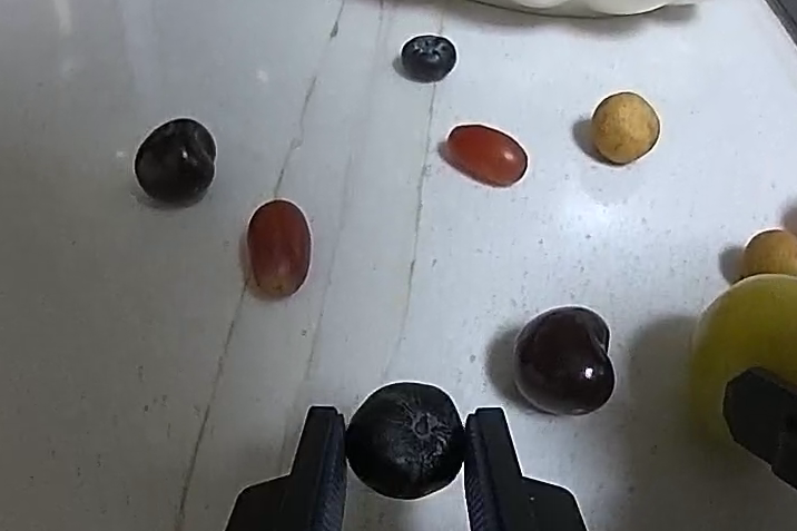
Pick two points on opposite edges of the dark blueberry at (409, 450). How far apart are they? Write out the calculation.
Physical size ≈ 2.1 cm
Endpoints: (379, 389), (430, 492)
Apparent size = √((430 - 379)² + (492 - 389)²) = 115 px
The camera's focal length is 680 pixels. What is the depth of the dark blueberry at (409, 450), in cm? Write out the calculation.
Distance = focal length × physical size / apparent size = 680 × 2.1 / 115 = 12.4 cm
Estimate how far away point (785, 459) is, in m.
0.117
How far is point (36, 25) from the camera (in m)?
0.307
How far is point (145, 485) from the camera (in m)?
0.155
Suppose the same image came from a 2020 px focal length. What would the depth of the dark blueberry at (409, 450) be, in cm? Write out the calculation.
Distance = focal length × physical size / apparent size = 2020 × 2.1 / 115 = 36.9 cm
